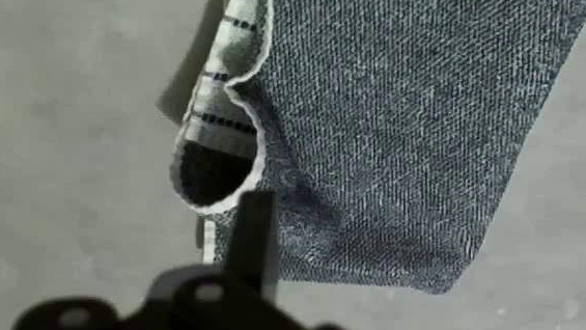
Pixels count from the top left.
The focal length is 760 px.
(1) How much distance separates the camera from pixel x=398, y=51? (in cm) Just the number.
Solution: 44
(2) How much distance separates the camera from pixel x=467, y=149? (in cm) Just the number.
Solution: 47
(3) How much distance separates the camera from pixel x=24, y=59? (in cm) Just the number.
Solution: 48
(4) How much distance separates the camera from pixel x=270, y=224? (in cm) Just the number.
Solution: 14
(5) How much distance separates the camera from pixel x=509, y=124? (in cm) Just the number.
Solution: 46
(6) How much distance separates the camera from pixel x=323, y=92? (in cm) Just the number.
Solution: 46
